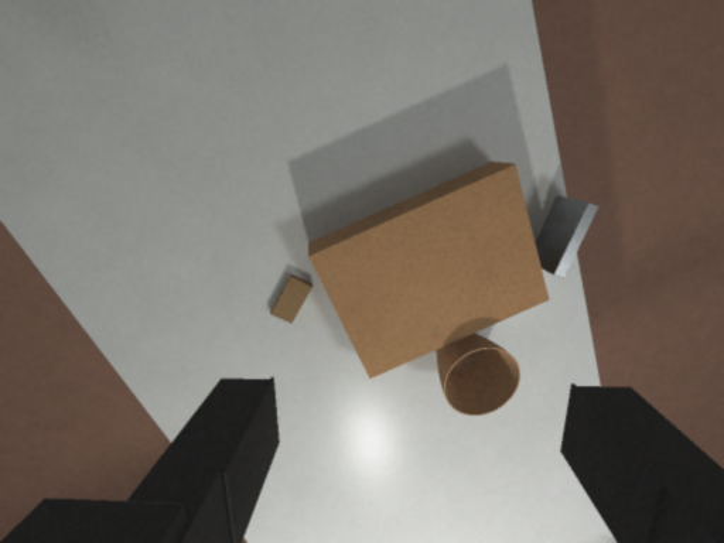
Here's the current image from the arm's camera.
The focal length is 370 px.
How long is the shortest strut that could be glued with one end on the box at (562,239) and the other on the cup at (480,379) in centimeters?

9.6 centimeters

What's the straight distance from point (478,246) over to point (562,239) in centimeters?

9.9 centimeters

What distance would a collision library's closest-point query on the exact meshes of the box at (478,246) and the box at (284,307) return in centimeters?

1.6 centimeters

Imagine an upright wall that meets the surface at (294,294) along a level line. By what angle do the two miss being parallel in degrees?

90 degrees

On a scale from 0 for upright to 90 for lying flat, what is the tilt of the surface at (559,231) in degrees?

0 degrees

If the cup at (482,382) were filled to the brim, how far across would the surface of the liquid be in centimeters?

8.6 centimeters

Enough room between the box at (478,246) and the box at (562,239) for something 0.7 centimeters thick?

yes

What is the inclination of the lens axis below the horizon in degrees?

70 degrees

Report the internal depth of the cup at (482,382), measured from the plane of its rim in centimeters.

6.1 centimeters

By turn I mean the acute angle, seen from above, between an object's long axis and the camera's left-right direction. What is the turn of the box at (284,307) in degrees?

60 degrees

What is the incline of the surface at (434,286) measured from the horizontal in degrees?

0 degrees

